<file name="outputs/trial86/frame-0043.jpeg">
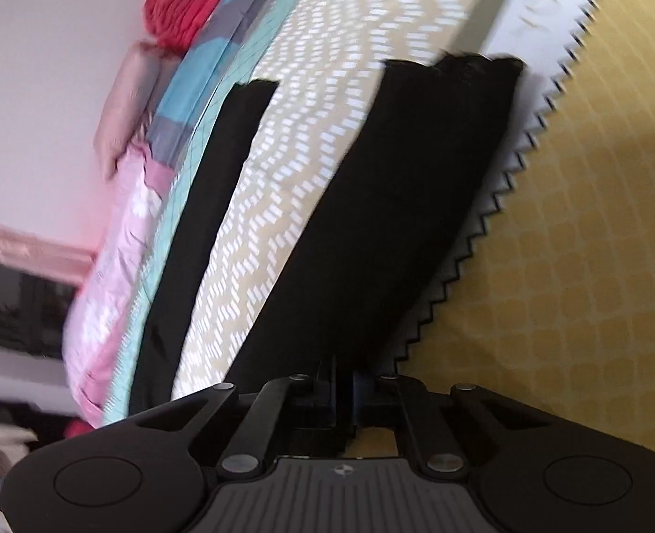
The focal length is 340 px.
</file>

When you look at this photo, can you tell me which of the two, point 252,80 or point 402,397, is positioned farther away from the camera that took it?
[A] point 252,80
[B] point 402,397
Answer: A
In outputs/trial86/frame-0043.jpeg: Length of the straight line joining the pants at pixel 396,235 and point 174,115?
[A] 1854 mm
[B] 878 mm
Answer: B
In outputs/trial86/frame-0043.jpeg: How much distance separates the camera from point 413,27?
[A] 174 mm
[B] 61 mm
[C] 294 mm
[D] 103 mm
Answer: A
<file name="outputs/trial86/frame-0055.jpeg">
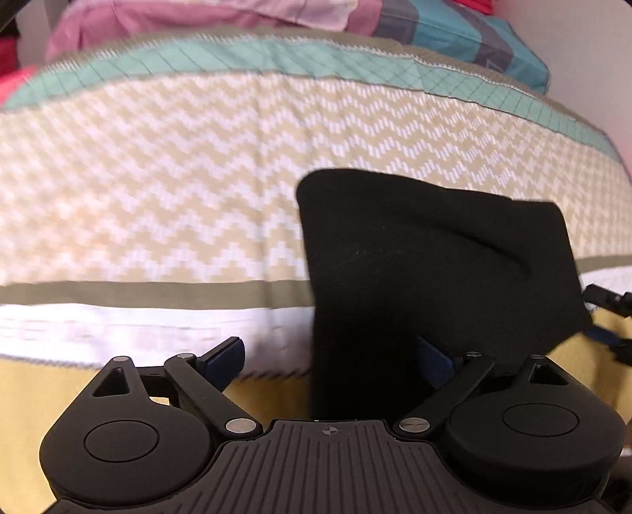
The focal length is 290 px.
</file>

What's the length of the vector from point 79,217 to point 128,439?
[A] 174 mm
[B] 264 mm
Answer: B
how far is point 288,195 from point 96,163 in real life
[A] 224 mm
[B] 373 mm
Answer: A
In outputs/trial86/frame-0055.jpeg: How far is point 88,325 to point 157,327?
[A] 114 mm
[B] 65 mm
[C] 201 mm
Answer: B
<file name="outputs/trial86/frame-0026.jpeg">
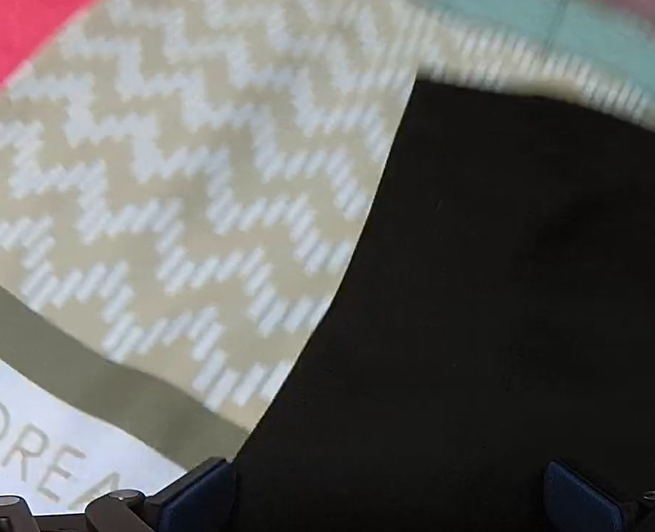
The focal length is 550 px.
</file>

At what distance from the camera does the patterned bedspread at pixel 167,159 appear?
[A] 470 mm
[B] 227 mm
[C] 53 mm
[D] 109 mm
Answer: B
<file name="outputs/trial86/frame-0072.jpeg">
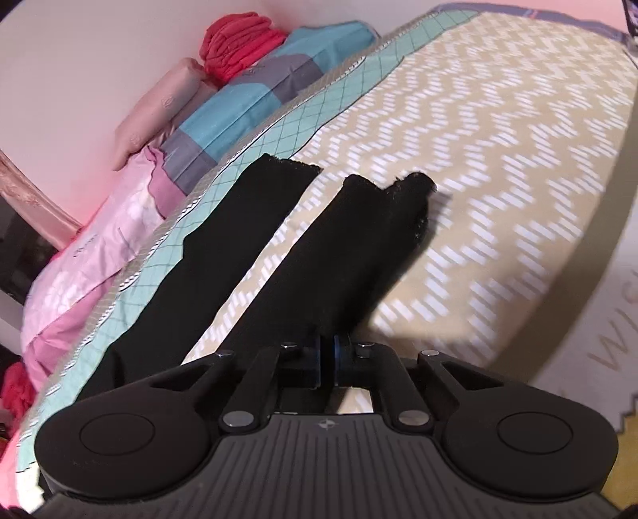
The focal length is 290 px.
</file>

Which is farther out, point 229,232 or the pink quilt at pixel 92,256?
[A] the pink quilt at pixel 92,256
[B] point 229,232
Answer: A
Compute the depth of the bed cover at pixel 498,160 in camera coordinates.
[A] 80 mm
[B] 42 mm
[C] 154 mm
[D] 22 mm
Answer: C
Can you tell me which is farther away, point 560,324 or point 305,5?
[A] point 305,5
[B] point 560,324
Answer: A
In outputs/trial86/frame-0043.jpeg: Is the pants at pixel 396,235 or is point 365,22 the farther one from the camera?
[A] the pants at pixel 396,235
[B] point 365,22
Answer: B
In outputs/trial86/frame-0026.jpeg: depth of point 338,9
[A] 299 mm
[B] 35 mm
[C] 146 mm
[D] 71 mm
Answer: A
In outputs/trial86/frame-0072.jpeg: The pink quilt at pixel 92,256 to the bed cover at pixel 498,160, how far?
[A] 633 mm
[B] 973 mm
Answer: B
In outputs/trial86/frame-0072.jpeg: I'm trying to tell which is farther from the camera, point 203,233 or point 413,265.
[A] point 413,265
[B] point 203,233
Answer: B
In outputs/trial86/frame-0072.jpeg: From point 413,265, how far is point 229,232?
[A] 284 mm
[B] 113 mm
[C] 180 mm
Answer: C
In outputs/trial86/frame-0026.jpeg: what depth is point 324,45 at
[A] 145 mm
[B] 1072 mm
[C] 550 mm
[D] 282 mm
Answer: D
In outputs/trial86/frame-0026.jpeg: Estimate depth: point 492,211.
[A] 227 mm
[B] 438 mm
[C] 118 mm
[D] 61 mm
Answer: A
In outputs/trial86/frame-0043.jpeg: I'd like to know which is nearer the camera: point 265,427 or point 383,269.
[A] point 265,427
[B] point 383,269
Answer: A
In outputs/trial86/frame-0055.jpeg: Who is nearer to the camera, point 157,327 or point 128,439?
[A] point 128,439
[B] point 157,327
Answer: A
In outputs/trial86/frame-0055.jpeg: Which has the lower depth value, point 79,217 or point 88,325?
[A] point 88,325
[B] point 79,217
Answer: A
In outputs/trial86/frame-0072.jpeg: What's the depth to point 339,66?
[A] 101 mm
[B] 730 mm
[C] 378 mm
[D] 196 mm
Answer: C
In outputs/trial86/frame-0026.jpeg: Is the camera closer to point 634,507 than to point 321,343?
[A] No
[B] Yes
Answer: B
